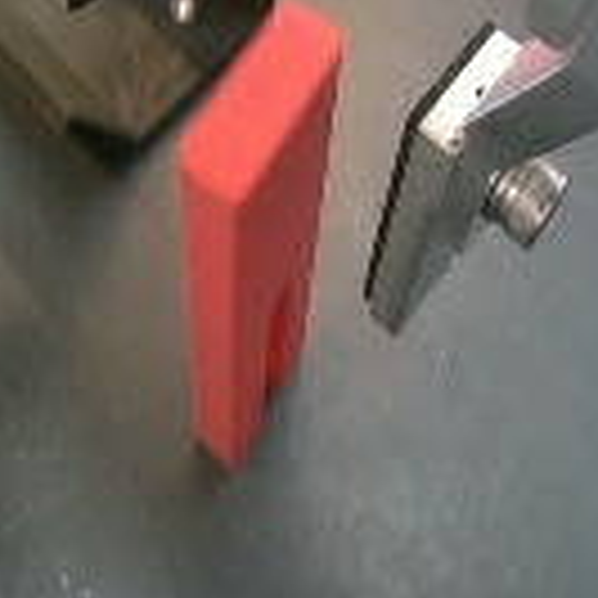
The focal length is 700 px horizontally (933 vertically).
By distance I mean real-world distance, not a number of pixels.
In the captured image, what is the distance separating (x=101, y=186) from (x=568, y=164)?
17.2 cm

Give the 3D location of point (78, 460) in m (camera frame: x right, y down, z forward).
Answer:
(-0.067, 0.037, 0.210)

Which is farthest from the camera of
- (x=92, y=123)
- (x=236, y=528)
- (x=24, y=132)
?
(x=24, y=132)

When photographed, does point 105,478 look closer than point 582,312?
Yes

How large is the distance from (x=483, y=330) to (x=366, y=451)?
0.05 metres

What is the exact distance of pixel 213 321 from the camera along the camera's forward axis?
0.16 m

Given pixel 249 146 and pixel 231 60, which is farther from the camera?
pixel 231 60

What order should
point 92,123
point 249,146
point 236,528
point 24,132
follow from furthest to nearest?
point 24,132 > point 92,123 > point 236,528 > point 249,146

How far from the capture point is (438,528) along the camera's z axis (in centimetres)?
21.3

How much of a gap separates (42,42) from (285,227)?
15.8 cm

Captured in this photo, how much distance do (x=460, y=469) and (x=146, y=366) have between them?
9.9 centimetres

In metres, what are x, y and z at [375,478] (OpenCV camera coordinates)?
(0.022, 0.040, 0.217)

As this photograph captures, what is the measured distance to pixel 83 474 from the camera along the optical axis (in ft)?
0.68

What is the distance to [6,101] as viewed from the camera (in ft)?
0.86

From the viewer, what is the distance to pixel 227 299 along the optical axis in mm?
151

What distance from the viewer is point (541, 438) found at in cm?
22.7

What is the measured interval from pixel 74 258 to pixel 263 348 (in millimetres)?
88

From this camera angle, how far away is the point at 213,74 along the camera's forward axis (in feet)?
0.90

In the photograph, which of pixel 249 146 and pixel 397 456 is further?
pixel 397 456

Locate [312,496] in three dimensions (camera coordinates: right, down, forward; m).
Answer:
(0.003, 0.044, 0.213)

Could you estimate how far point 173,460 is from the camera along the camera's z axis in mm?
213

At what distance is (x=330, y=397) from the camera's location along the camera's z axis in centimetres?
22.6
